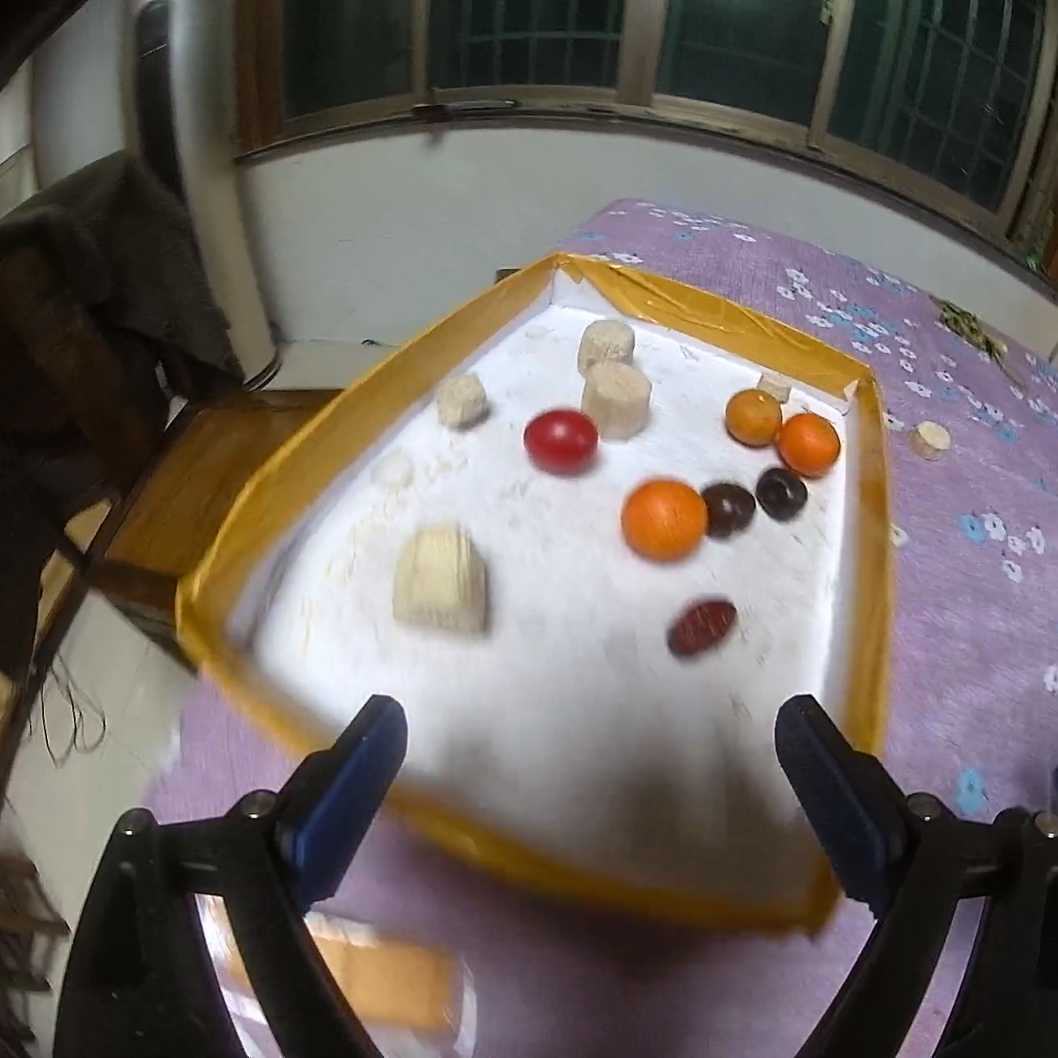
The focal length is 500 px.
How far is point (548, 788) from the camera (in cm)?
14.9
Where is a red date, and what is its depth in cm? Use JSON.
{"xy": [707, 622], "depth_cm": 17.7}
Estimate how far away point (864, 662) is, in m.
0.161
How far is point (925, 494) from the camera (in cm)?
26.2
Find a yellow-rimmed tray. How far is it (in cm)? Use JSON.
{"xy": [576, 762], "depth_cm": 15.5}
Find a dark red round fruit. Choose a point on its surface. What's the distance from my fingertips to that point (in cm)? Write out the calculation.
Where the fingertips would meet: at (587, 690), depth ≈ 13.1 cm
Dark red round fruit: at (557, 439), depth ≈ 21.1 cm
Forward = object depth - fingertip depth = 21.1 - 13.1 = 8.0 cm
Right of the fingertips ≈ -1.3 cm
Down from the fingertips ≈ -8.7 cm
Distance = sqrt(forward^2 + right^2 + down^2) = sqrt(8.0^2 + (-1.3)^2 + (-8.7)^2) = 11.9 cm
